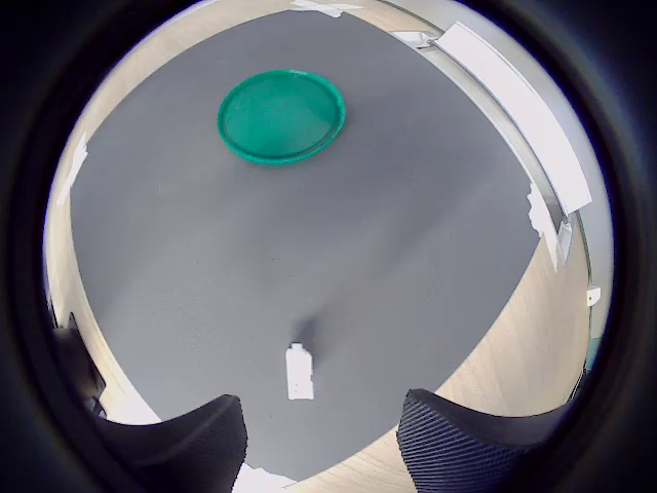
Of the terminal at pixel (298, 371) and the green lid at pixel (281, 115), the lower depth value goes to the terminal.
From the green lid at pixel (281, 115) to the terminal at pixel (298, 371) it is 15 cm.
Looking through the camera, the spot at (198, 148) is about 16 cm away.
In the real scene, the spot at (239, 153) and the spot at (454, 345) are separated by 18 cm, point to point.
The spot at (239, 153) has a depth from the camera of 16 cm.
The spot at (454, 345) sits 17 cm from the camera.
